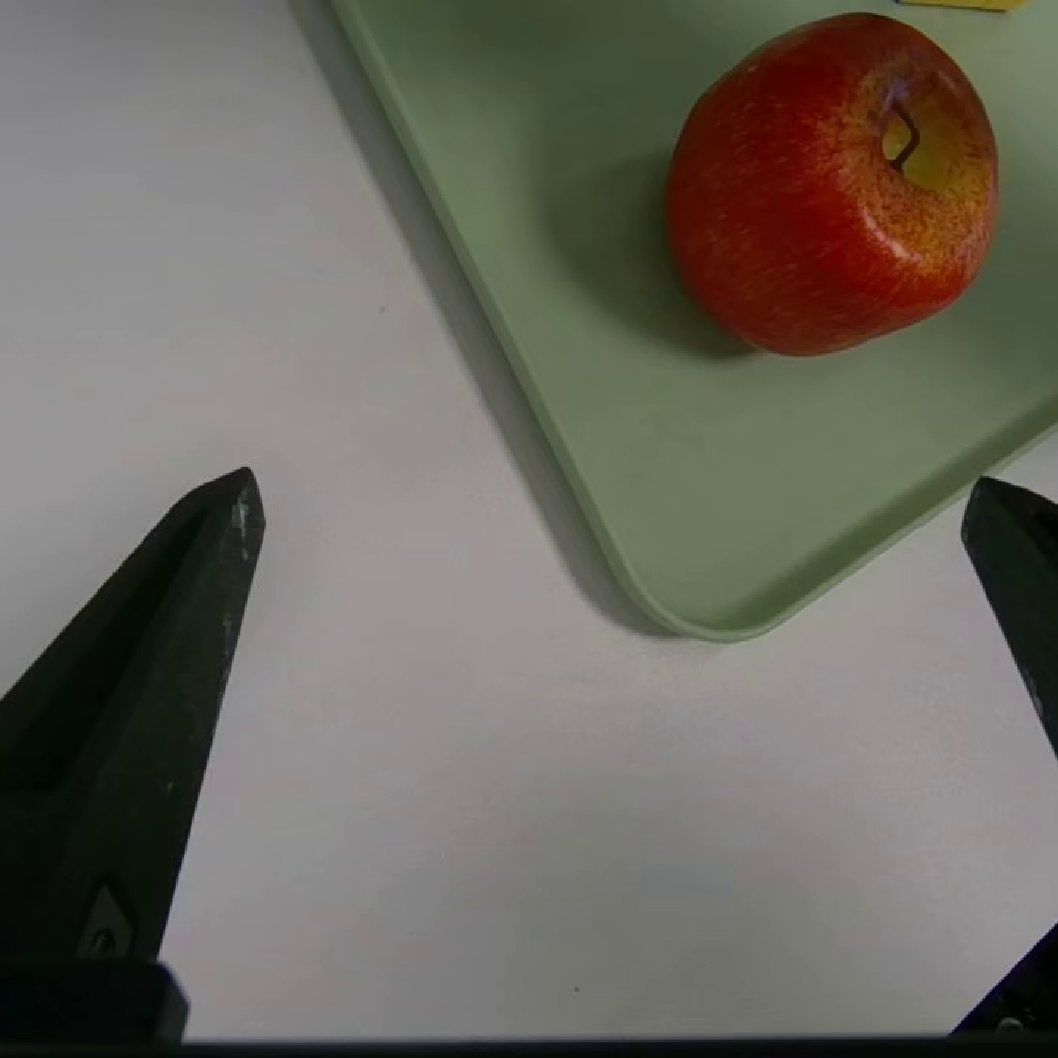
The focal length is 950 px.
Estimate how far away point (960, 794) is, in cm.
29.1
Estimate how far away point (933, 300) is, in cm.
22.4
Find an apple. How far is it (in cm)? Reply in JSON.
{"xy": [829, 185], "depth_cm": 20.6}
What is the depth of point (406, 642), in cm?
22.9
